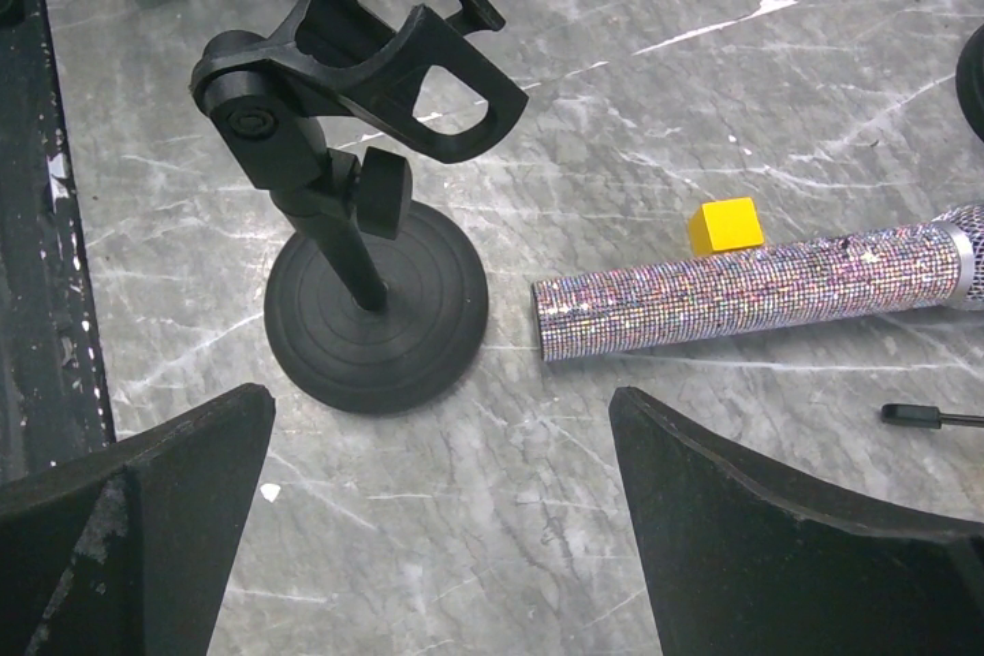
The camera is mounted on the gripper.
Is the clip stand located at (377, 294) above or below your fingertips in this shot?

above

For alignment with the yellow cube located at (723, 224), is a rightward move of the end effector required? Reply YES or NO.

YES

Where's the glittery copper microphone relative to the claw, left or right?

right

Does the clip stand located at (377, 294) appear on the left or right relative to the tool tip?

left

